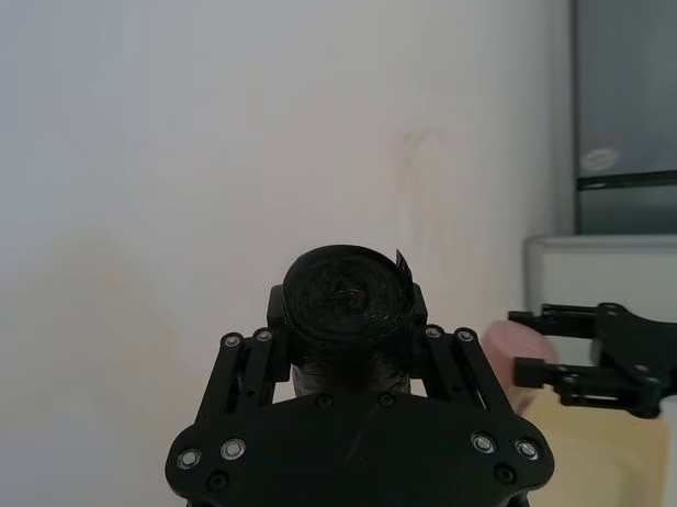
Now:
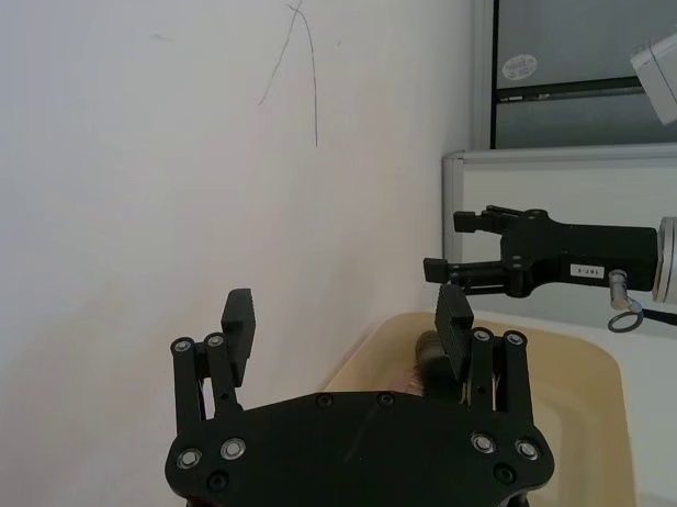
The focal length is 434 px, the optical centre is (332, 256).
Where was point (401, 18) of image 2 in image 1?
[480, 144]
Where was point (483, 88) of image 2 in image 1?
[564, 177]
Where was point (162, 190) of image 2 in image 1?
hidden
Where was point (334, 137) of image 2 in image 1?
[425, 247]
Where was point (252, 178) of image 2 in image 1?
hidden
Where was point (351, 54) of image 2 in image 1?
[439, 184]
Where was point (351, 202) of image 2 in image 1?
[438, 293]
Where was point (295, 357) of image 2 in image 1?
hidden
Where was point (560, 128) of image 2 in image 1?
[647, 213]
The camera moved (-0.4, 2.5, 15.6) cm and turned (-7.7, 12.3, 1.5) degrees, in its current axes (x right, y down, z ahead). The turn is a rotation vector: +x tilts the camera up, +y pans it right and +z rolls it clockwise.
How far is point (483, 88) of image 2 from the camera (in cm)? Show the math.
Match in image 1: (564, 177)
Lens distortion: small
Corrected for the turn = (564, 177) rotated by (7.7, -12.3, -1.5) degrees = (458, 120)
Parallax in y = 120 - 88 = 32 px
Pixels from centre = 120 - 256 = -136 px
Depth = (focal length * move down - pixels from centre * move ahead) / parallax = (434 * 2.5 - (-136) * 15.6) / 32 = (1085 - (-2121.6)) / 32 = 3206.6 / 32 = 100.2 cm
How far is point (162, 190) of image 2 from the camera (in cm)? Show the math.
Match in image 1: hidden, so can't triangulate
Estimated depth ≈ 24.7 cm
